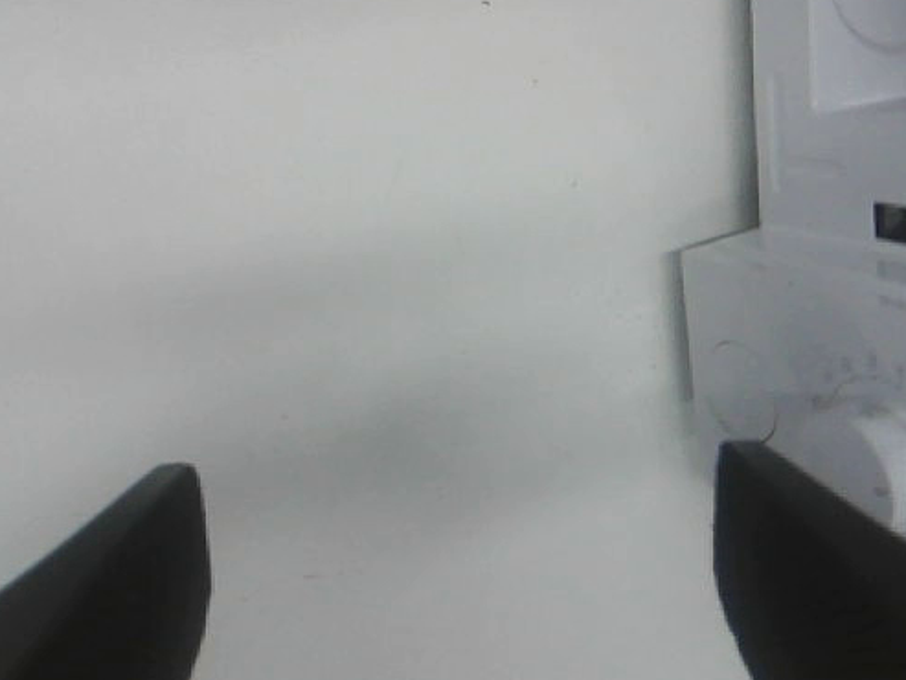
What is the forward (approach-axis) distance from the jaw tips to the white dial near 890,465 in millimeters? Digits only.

101

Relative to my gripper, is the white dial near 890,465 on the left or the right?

right

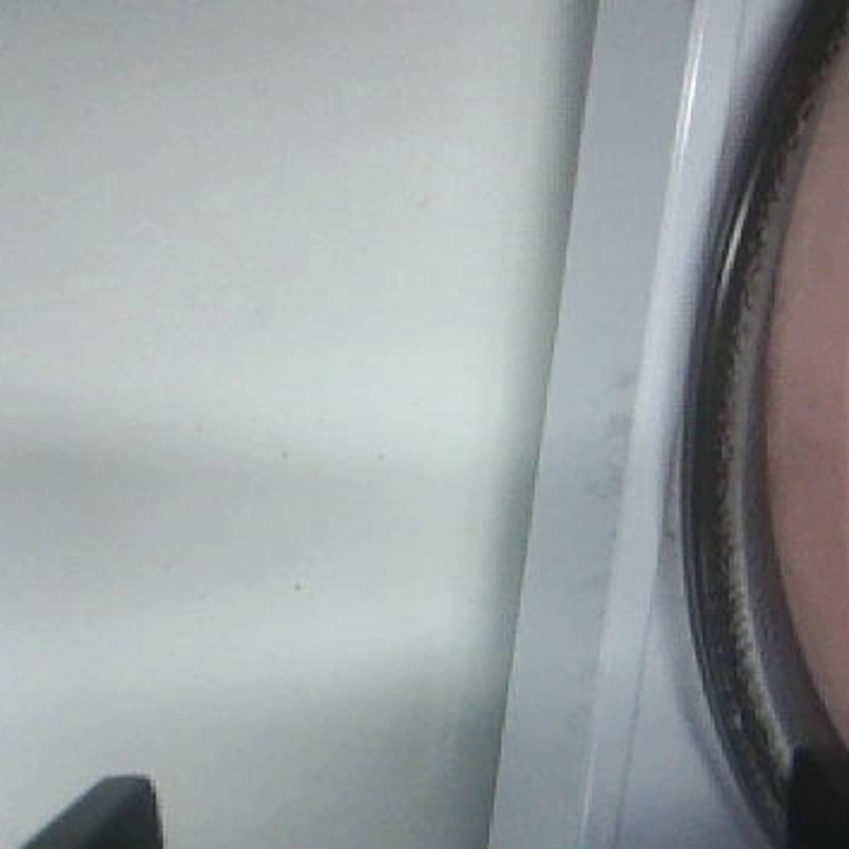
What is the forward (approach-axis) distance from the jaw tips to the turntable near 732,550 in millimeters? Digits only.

71

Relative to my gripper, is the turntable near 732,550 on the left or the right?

right

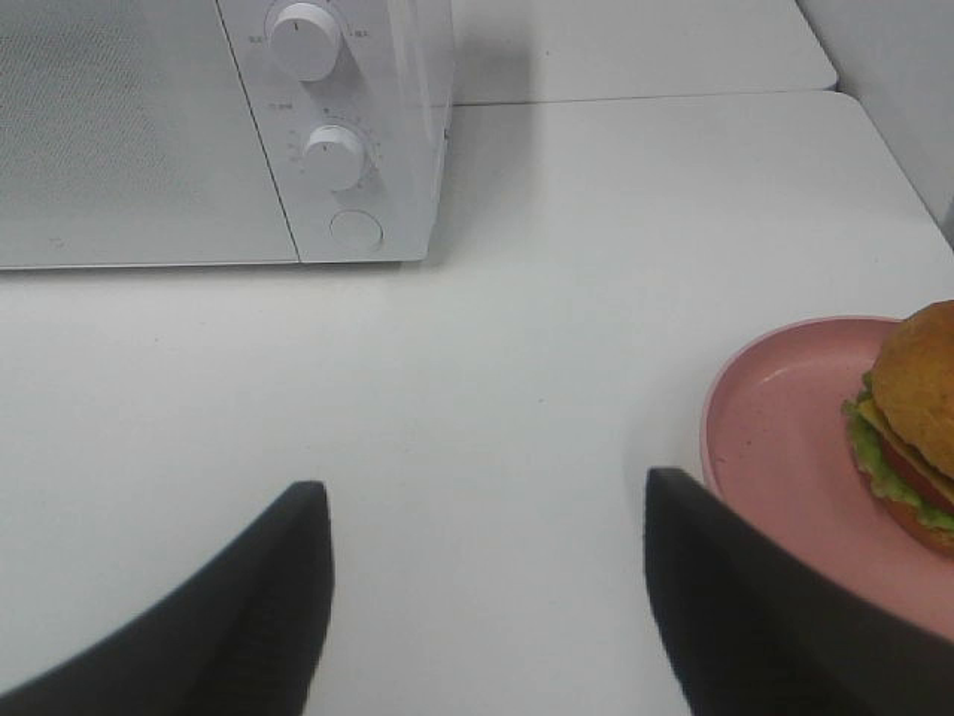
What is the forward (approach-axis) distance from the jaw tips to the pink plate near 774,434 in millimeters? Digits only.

265

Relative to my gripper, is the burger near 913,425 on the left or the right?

right

